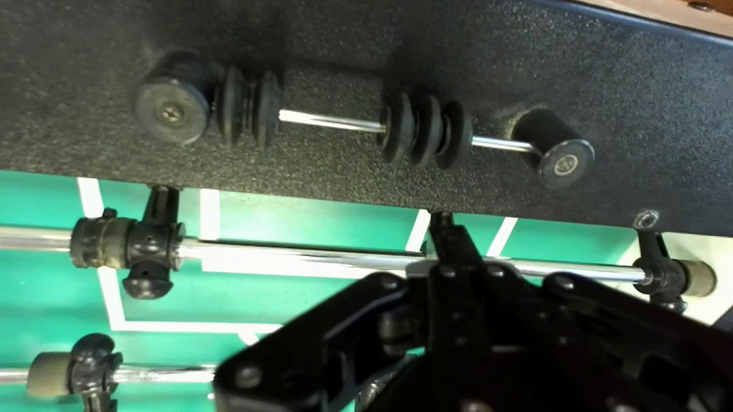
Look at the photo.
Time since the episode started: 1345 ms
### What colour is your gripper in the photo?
Black

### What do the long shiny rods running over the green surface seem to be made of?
Polished metal

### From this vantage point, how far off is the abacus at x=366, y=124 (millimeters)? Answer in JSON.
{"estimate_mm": 176}

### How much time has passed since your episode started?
1345 ms have passed since the episode started.

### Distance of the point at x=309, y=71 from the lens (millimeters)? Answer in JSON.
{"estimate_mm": 177}

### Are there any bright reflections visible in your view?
Yes, bright highlights show along the shiny rods.

